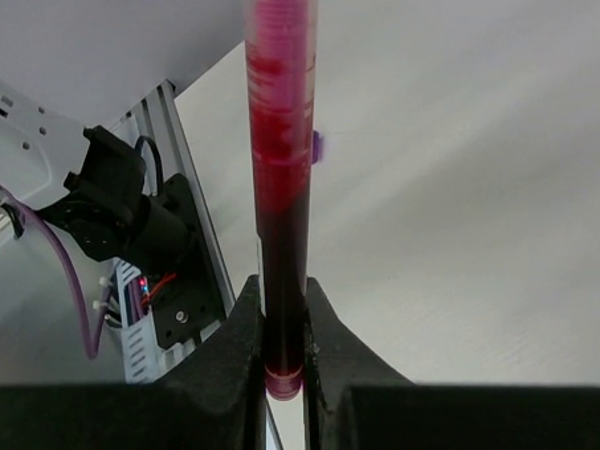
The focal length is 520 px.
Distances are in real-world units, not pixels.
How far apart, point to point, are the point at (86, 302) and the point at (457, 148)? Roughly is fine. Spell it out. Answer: Seventeen inches
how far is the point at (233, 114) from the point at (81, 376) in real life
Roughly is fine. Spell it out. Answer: Thirteen inches
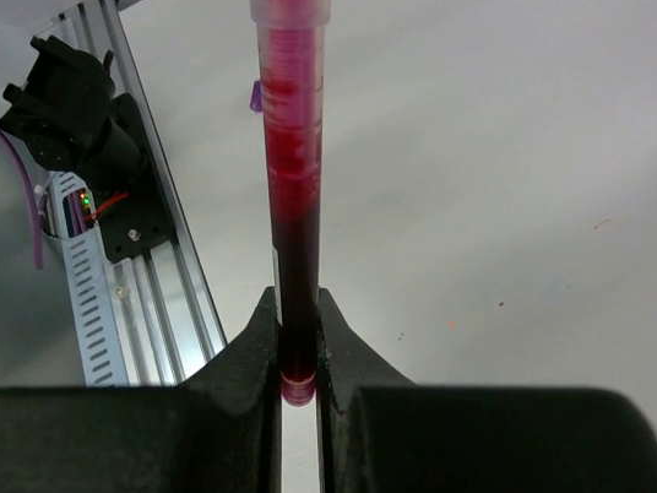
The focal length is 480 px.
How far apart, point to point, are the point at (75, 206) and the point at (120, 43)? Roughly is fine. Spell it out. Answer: Nine inches
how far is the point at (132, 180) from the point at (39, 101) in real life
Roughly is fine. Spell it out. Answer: Five inches
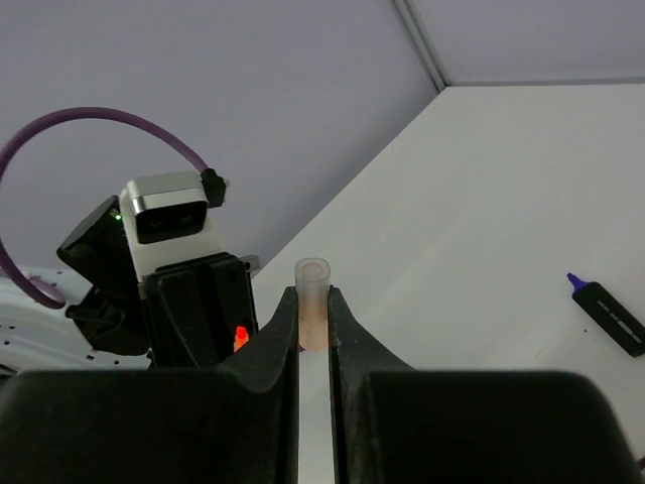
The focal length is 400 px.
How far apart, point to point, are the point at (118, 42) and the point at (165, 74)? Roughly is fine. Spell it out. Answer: Three inches
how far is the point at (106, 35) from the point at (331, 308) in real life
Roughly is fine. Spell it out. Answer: Twenty-seven inches
